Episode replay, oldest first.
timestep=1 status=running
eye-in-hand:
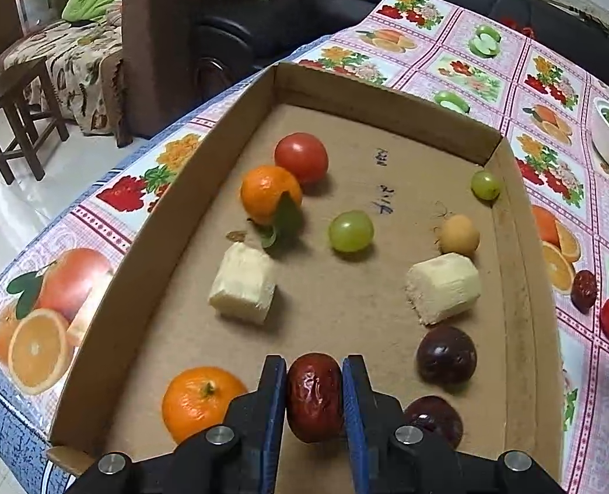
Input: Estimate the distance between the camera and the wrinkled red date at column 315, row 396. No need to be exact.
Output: Judging by eye, the wrinkled red date at column 315, row 396 is 11 centimetres from the camera.
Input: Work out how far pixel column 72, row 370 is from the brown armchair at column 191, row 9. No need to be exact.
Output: The vector from pixel column 72, row 370 to the brown armchair at column 191, row 9 has a length of 139 centimetres.
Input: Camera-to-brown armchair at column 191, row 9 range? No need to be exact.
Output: The range from the camera to the brown armchair at column 191, row 9 is 108 centimetres.
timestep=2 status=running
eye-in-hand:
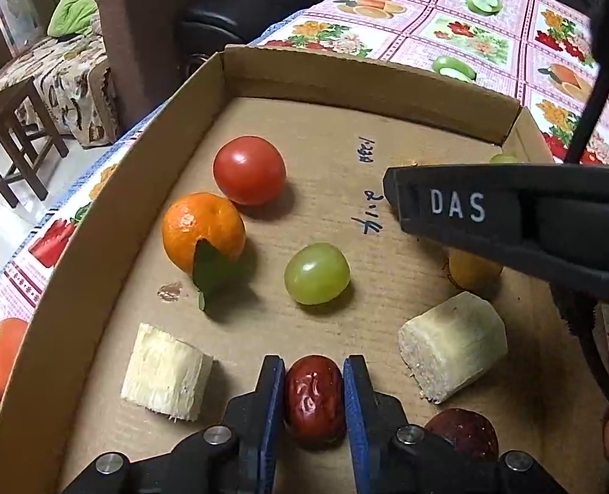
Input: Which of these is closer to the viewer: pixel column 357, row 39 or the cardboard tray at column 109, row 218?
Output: In the comparison between pixel column 357, row 39 and the cardboard tray at column 109, row 218, the closer to the camera is the cardboard tray at column 109, row 218.
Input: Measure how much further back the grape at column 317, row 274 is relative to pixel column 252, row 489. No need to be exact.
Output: Compared with pixel column 252, row 489, the grape at column 317, row 274 is farther from the lens by 7 centimetres.
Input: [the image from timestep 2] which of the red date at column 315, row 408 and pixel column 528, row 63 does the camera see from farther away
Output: Comparing pixel column 528, row 63 and the red date at column 315, row 408, the more distant object is pixel column 528, row 63.
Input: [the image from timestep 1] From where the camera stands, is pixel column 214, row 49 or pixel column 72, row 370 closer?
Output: Of pixel column 72, row 370 and pixel column 214, row 49, the one nearer the lens is pixel column 72, row 370.
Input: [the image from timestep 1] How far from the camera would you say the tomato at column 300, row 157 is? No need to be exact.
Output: The estimated depth of the tomato at column 300, row 157 from the camera is 21 centimetres.
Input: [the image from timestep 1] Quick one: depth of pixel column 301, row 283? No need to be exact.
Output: The estimated depth of pixel column 301, row 283 from the camera is 19 centimetres.
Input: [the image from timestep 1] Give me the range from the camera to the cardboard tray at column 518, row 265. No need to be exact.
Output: Measured from the camera, the cardboard tray at column 518, row 265 is 20 centimetres away.
